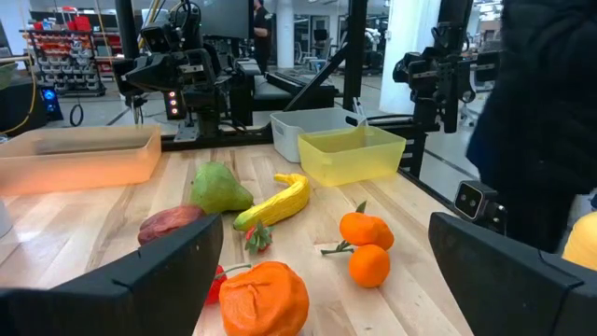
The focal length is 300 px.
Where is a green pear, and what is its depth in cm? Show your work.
Location: (218, 194)
Edges: (218, 162), (223, 211)
Span in pixels = sqrt((223 - 218)^2 + (211 - 162)^2) = 49 px
Real span ≈ 7.3 cm
Depth = focal length * real span / span in pixels = 300 * 7.3 / 49 = 44.7 cm
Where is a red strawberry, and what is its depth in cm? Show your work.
Location: (257, 236)
Edges: (258, 221), (258, 251)
Span in pixels = 251 - 221 = 30 px
Real span ≈ 3.5 cm
Depth = focal length * real span / span in pixels = 300 * 3.5 / 30 = 35.0 cm
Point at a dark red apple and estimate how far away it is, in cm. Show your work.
Location: (179, 216)
Edges: (138, 235), (196, 206)
Span in pixels = sqrt((196 - 138)^2 + (235 - 206)^2) = 65 px
Real span ≈ 7.0 cm
Depth = focal length * real span / span in pixels = 300 * 7.0 / 65 = 32.3 cm
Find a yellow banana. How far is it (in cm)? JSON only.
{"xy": [286, 203], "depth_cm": 43.5}
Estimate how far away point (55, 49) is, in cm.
461.3
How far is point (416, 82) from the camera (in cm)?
74.4
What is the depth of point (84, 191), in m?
0.516
